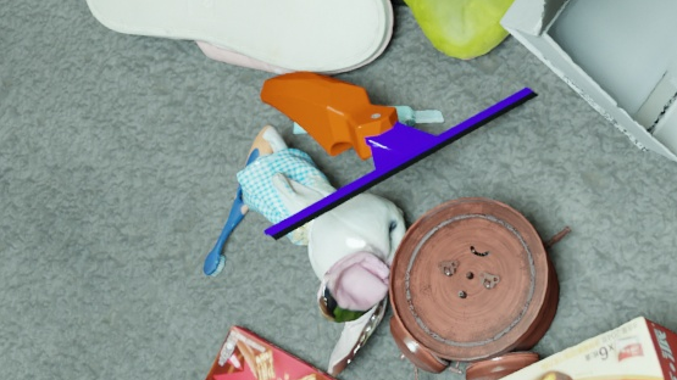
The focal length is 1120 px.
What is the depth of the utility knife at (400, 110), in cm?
90.3
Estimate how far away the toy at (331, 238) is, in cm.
86.8
